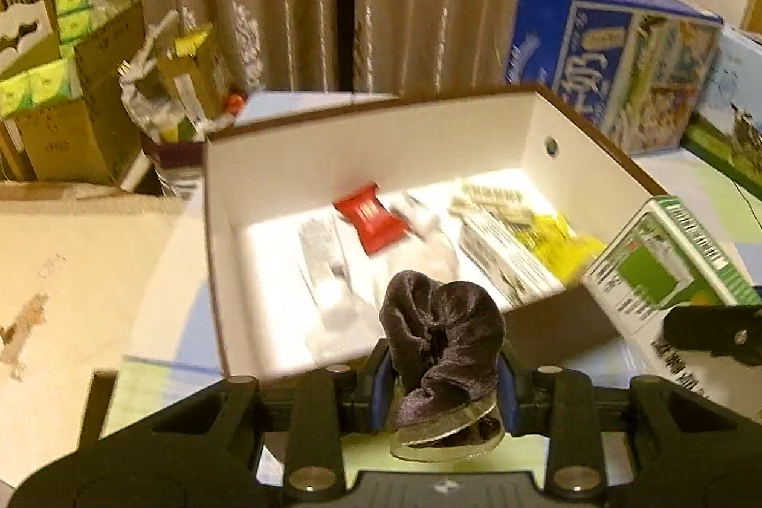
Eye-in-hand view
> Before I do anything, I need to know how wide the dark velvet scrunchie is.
3.6 cm or so.
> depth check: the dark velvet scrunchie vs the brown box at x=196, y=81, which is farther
The farther one is the brown box.
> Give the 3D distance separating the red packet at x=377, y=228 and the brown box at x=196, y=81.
That's roughly 77.3 cm.
